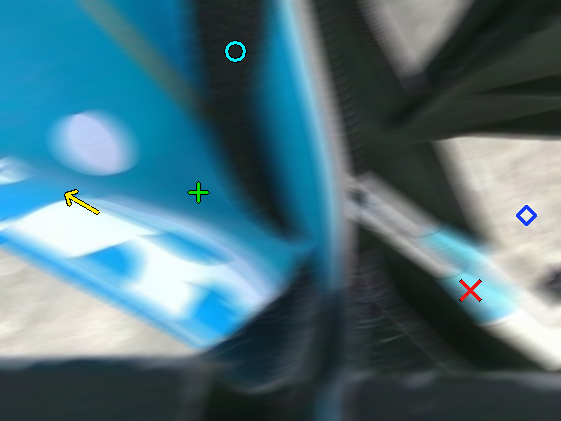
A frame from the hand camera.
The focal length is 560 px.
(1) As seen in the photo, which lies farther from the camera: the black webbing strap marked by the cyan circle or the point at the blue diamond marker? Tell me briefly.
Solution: It would be the point at the blue diamond marker.
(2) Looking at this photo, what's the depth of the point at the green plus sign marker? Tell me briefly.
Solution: Estimated at 26.0 centimeters.
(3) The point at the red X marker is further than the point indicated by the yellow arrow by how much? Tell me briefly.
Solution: Roughly 6.5 centimeters farther from the camera.
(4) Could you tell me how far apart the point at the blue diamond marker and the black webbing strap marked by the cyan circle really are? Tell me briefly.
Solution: About 29.9 centimeters, straight-line.
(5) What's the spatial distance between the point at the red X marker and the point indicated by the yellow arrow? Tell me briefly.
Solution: Around 21.9 centimeters, point to point.
